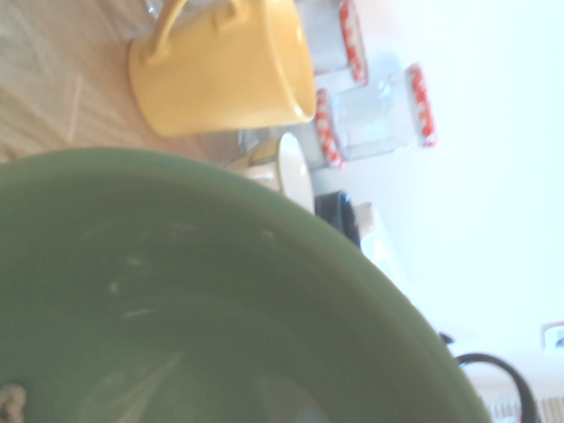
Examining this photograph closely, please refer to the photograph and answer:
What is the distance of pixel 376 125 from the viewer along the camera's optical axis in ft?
2.313

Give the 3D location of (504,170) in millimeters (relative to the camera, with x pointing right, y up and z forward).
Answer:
(293, 54, 833)

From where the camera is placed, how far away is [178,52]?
420mm

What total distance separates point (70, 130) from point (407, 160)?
1.779 feet

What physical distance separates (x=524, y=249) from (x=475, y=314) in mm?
173

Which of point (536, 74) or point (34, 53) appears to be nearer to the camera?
point (34, 53)

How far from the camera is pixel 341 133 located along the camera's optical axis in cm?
71.7

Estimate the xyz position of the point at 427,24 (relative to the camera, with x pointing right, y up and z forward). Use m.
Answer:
(0.158, 0.203, 0.687)

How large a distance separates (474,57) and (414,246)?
329 mm

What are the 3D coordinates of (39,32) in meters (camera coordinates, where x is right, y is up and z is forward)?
(-0.135, 0.099, 0.356)

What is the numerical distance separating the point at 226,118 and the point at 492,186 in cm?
52.4

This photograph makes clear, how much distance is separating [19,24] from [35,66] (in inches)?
0.89

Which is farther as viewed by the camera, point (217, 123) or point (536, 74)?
point (536, 74)

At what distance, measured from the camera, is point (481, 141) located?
0.800 m

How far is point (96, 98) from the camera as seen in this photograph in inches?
15.72

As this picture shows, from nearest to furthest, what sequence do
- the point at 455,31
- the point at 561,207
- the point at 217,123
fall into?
the point at 217,123
the point at 455,31
the point at 561,207

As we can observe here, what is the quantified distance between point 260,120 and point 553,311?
0.791 meters

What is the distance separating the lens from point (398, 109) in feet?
2.275

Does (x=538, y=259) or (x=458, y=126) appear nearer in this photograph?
(x=458, y=126)

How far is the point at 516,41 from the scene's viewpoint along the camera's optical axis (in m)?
0.698

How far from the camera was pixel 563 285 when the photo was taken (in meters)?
0.997

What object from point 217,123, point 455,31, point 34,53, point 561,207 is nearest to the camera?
point 34,53

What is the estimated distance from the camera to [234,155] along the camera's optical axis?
0.604 meters
